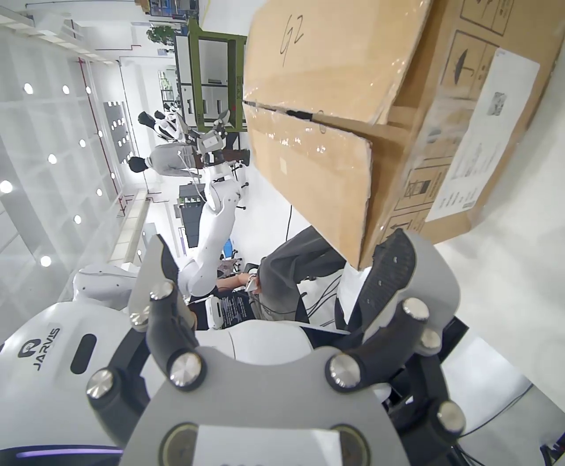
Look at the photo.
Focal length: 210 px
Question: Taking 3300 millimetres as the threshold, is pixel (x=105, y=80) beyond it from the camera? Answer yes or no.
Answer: yes

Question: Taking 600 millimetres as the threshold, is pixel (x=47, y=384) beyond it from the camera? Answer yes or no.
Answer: no

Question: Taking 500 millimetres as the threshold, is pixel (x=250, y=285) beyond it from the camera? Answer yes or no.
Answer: yes

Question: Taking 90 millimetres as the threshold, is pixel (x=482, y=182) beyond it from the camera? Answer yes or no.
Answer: yes

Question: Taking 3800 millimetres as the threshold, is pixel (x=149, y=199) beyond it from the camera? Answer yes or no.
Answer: yes

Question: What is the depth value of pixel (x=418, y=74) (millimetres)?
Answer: 104

